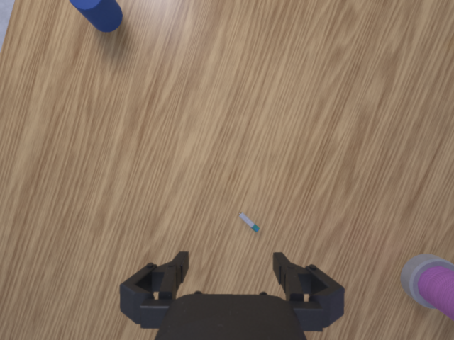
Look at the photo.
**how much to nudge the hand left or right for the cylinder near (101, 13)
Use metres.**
It comes to 0.210 metres to the left.

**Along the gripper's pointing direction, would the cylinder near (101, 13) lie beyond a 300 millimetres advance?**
no

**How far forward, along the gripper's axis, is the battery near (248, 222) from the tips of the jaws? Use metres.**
The battery near (248, 222): 0.176 metres.

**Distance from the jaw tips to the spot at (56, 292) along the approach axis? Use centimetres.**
19.0 centimetres forward.

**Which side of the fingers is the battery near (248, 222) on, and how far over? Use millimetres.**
About 32 millimetres to the right, I think.

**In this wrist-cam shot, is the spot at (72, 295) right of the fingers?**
no

